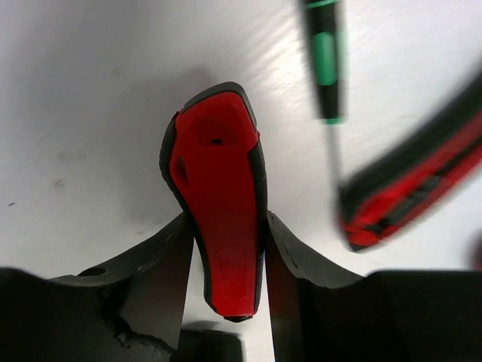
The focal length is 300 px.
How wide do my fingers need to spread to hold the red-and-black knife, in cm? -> 3.4
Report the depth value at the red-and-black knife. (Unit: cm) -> 11.5
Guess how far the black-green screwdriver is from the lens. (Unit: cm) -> 12.6
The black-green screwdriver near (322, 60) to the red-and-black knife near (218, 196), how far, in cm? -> 7.4
